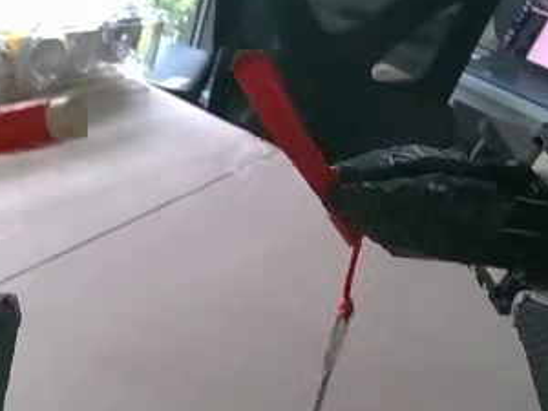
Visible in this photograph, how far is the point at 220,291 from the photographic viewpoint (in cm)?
47.7

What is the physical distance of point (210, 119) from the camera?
0.714 m

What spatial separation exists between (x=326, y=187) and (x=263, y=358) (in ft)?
0.678

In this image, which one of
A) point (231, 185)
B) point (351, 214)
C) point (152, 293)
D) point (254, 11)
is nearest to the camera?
point (351, 214)

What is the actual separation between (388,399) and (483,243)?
19.5cm

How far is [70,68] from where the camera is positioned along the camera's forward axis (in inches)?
25.97

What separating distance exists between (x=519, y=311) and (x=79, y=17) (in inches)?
23.75

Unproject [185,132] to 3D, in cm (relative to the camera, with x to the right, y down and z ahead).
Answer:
(-8.1, -6.6, 66.3)

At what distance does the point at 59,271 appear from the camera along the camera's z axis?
435 millimetres

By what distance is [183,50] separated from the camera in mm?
1149

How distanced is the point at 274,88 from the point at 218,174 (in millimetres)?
403

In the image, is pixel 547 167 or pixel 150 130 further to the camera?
pixel 150 130

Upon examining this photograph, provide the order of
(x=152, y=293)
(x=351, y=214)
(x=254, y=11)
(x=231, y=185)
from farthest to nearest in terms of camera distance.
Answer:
(x=254, y=11) → (x=231, y=185) → (x=152, y=293) → (x=351, y=214)

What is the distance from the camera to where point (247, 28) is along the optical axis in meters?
1.274

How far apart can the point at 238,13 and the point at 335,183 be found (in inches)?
42.24

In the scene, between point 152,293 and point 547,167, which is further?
point 152,293

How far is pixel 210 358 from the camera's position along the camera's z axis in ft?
1.331

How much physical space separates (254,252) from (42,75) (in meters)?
0.259

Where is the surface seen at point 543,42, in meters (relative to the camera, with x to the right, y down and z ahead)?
(0.592, -0.356, 1.699)

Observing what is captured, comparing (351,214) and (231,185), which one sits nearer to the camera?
(351,214)

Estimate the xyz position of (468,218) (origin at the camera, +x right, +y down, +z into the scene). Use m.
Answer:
(0.062, 0.004, 0.238)

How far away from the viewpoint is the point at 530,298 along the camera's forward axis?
11.1 cm

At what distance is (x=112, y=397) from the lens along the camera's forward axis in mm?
353
